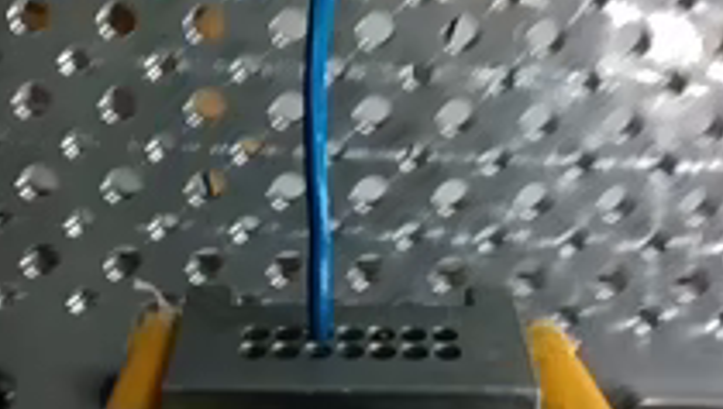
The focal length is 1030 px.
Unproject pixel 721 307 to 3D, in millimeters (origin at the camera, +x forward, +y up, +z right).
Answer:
(261, -26, 89)

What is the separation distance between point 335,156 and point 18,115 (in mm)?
75

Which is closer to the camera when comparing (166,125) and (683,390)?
(166,125)

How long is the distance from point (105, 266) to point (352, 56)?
0.079 m

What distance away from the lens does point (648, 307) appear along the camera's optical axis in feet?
0.854

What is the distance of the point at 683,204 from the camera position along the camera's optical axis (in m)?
0.254

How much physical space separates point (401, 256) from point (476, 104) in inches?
1.62

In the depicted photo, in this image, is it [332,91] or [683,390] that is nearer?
[332,91]

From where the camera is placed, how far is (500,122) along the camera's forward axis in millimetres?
247

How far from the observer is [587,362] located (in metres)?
0.263

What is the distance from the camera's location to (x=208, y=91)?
0.796 ft

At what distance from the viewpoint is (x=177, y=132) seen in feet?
0.803

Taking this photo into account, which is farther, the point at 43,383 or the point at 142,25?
the point at 43,383

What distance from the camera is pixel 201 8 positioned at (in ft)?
0.782

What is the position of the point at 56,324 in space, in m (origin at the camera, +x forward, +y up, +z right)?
(0.255, -0.030, -0.075)

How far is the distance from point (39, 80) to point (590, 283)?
0.464 feet

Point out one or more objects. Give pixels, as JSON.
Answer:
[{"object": "black connector", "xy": [346, 372]}, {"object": "thin blue cable", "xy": [318, 84]}]

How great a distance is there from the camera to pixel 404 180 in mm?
249
